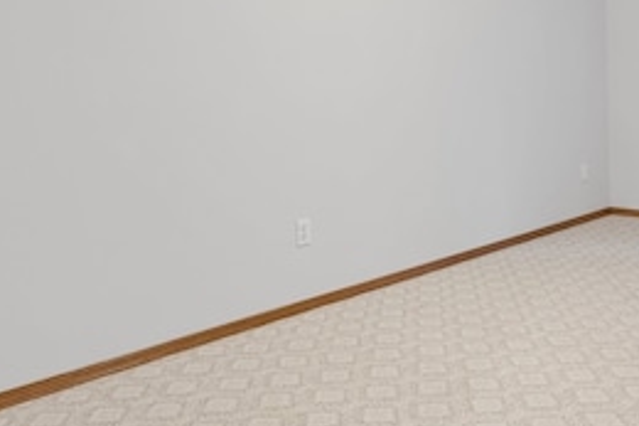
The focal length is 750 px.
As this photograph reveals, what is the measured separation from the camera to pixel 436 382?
2.71 meters

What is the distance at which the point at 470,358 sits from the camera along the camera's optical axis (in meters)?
2.91

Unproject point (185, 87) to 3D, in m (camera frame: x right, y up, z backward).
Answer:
(-0.51, 0.52, -3.19)

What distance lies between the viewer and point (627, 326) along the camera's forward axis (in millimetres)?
3055

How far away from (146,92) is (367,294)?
57.9 inches

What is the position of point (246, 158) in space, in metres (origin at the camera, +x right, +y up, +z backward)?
(-0.29, 0.25, -3.40)

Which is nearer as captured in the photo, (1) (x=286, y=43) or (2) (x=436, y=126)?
(1) (x=286, y=43)

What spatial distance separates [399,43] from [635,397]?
7.24ft

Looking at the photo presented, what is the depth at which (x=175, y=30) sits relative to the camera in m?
3.13

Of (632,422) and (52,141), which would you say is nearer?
(632,422)

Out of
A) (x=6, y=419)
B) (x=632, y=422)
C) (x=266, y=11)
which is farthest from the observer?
(x=266, y=11)

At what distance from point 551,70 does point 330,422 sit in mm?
3143

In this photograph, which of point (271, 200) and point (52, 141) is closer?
point (52, 141)

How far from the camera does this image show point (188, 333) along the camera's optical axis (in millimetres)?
3325

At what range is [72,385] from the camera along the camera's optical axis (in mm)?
3041

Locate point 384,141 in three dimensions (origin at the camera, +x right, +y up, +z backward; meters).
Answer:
(0.34, 0.37, -3.89)

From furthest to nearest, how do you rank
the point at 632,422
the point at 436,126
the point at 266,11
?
the point at 436,126
the point at 266,11
the point at 632,422

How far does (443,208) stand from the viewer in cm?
423

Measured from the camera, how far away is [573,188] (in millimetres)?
5063

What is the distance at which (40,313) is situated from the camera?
2.98 metres

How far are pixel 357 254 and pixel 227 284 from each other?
72 cm

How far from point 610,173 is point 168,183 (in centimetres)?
347

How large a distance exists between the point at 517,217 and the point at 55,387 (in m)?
2.75
